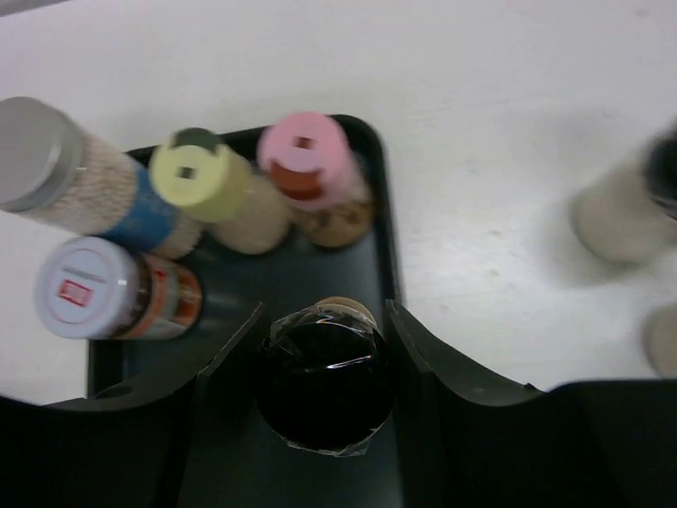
Q1. How far into the scene is the spot at (288, 24), counting from the camera? No need to be exact.
A1. 37 cm

Q2. Let me know the depth of the spot at (306, 336). No need to be exact.
A2. 12 cm

Q3. Is the spot at (219, 376) more distant from the camera than 20 cm?
A3. No

Q4. Find the distance between the spot at (525, 220) and the camera. No need to be exact.
A4. 30 cm

Q5. How far away does the spot at (89, 217) sit from the point where this was shot? No need to be exact.
A5. 23 cm

